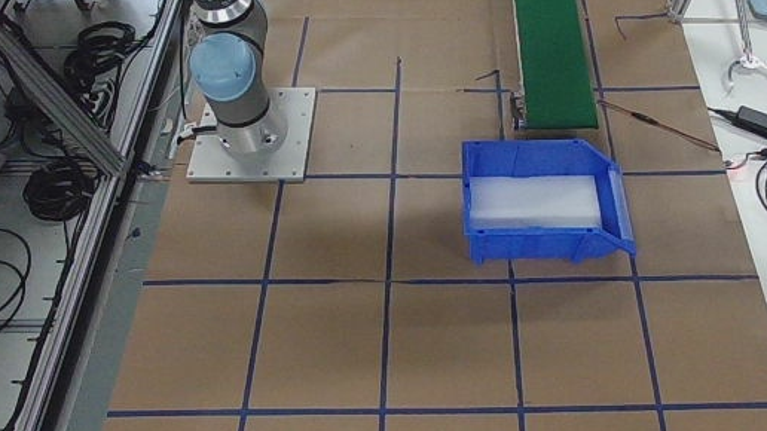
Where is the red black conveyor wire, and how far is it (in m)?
(639, 116), 1.256 m
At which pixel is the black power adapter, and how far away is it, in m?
(751, 119), 1.324 m
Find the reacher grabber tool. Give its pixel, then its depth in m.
(748, 60), 1.427 m
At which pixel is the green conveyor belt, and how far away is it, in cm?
(556, 86), 121.1 cm
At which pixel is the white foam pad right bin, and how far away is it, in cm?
(494, 201), 111.3 cm
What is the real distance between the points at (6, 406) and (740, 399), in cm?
189.2
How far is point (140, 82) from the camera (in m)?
2.177
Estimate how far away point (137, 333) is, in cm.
101.6
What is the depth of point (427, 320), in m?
1.026
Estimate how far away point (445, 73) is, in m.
1.327
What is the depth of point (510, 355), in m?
0.990
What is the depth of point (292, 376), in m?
0.976
